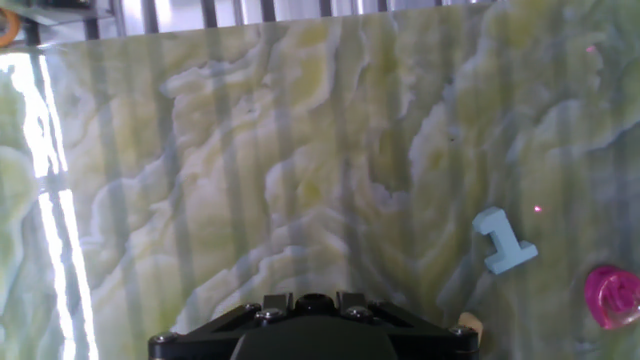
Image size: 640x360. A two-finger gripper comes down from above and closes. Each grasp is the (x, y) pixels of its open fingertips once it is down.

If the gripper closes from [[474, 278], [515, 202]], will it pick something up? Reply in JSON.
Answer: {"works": true}

